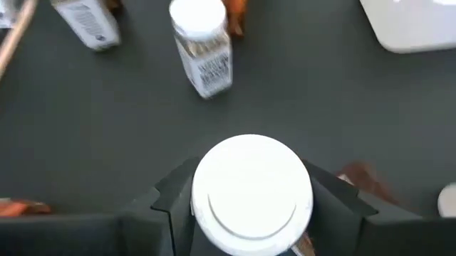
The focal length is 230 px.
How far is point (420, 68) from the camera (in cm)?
29.2
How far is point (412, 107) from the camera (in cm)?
27.0
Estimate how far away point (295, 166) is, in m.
0.091
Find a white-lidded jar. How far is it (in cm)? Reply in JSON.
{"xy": [198, 15], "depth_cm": 19.3}
